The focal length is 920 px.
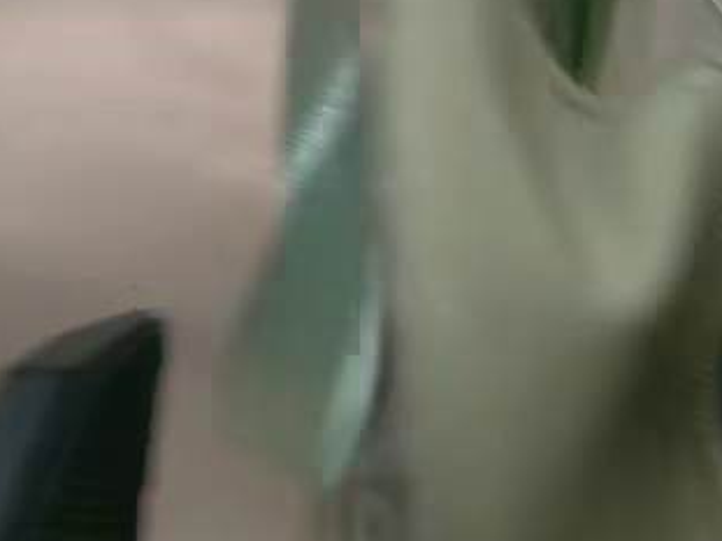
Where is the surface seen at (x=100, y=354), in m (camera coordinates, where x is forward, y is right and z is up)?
(0.085, -0.024, -0.008)

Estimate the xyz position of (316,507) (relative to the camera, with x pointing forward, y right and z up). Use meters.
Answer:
(0.218, -0.010, -0.056)

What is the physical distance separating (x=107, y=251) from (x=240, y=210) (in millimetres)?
45

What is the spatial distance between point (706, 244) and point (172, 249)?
0.704 ft

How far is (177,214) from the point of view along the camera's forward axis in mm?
299

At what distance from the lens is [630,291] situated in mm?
90

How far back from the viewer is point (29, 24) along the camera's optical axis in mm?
391

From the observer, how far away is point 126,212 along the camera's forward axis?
30.0cm

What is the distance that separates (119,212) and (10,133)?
0.067 m

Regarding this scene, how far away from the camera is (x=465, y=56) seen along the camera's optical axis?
97mm

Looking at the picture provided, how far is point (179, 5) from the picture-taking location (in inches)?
15.91

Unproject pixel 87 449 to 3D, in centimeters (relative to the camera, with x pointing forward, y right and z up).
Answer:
(7.5, -2.2, -1.5)

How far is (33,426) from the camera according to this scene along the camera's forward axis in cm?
7.4

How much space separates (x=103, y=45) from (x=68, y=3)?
1.76 inches

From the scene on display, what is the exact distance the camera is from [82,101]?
1.142ft

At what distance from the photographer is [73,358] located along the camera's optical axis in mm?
84
